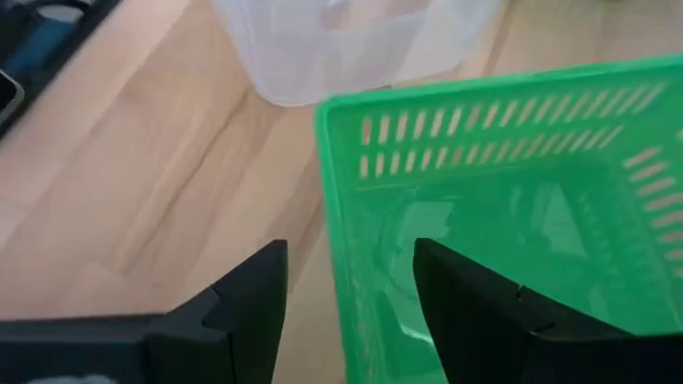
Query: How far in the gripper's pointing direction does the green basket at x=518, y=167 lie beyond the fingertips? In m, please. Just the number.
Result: 0.071
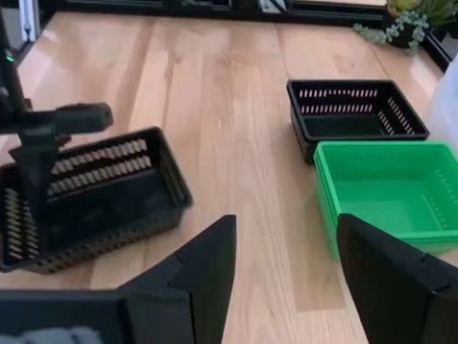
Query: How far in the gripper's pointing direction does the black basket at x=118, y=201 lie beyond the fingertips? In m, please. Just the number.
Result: 0.206
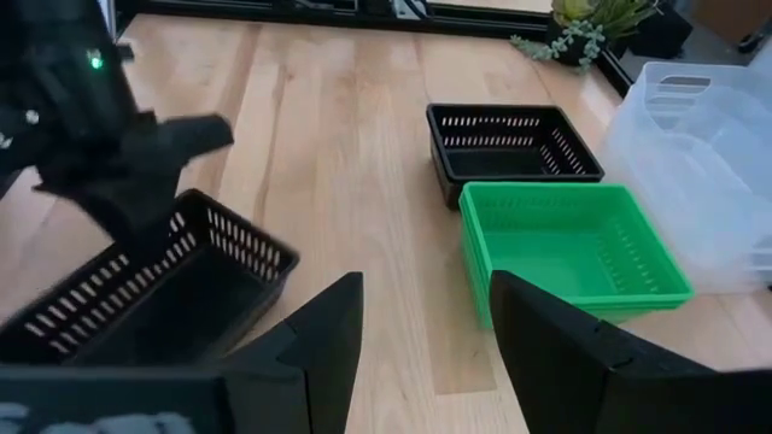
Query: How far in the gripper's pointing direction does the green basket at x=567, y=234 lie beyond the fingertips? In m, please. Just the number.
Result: 0.251
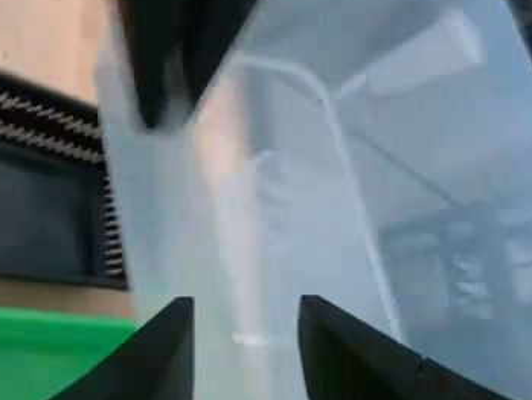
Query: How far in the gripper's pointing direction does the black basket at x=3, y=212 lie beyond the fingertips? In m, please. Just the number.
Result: 0.187
